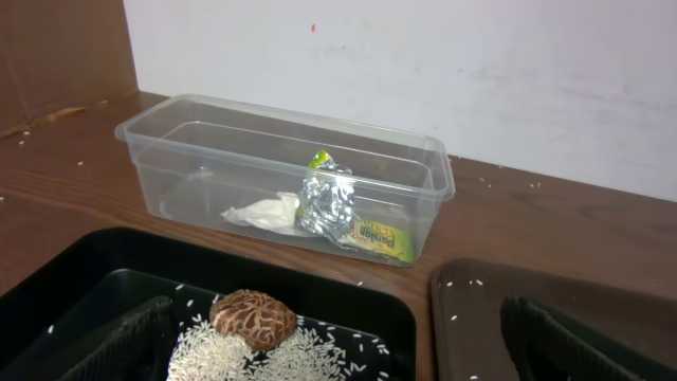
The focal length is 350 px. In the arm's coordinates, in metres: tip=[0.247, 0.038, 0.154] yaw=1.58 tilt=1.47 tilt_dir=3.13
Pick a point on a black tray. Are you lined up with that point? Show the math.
Black tray: at (123, 266)
Where the gripper would land if it went straight down: below the image
Offset right in the image ≈ -0.166 m
Offset up in the image ≈ 0.153 m
Image right, in the arm's axes = (cos(yaw), sin(yaw)) = (cos(1.58), sin(1.58)) = (-0.009, 1.000)
Image up, in the arm's axes = (-sin(yaw), cos(yaw)) = (-1.000, -0.009)
Move = offset right × image right + offset up × image up = -0.166 × (-0.009, 1.000) + 0.153 × (-1.000, -0.009) = (-0.152, -0.167) m
Target = tip + move = (0.247, 0.038) + (-0.152, -0.167) = (0.095, -0.129) m
Length of the move = √((-0.152)² + (-0.167)²) = 0.226 m
Lined up (within 0.02 m)? 0.226 ≥ 0.02, so no
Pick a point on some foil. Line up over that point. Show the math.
Foil: at (325, 215)
Where the gripper would land if it went straight down: below the image
Offset right in the image ≈ 0.003 m
Offset up in the image ≈ 0.206 m
Image right, in the arm's axes = (cos(yaw), sin(yaw)) = (cos(1.58), sin(1.58)) = (-0.009, 1.000)
Image up, in the arm's axes = (-sin(yaw), cos(yaw)) = (-1.000, -0.009)
Move = offset right × image right + offset up × image up = 0.003 × (-0.009, 1.000) + 0.206 × (-1.000, -0.009) = (-0.206, 0.001) m
Target = tip + move = (0.247, 0.038) + (-0.206, 0.001) = (0.041, 0.039) m
Length of the move = √((-0.206)² + 0.001²) = 0.206 m
Lined up to begin with (within 0.02 m)? 0.206 ≥ 0.02, so no
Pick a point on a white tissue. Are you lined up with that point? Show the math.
White tissue: at (269, 215)
Where the gripper would land if it went straight down: below the image
Offset right in the image ≈ -0.052 m
Offset up in the image ≈ 0.215 m
Image right, in the arm's axes = (cos(yaw), sin(yaw)) = (cos(1.58), sin(1.58)) = (-0.009, 1.000)
Image up, in the arm's axes = (-sin(yaw), cos(yaw)) = (-1.000, -0.009)
Move = offset right × image right + offset up × image up = -0.052 × (-0.009, 1.000) + 0.215 × (-1.000, -0.009) = (-0.215, -0.054) m
Target = tip + move = (0.247, 0.038) + (-0.215, -0.054) = (0.032, -0.016) m
Length of the move = √((-0.215)² + (-0.054)²) = 0.222 m
Lined up (within 0.02 m)? 0.222 ≥ 0.02, so no
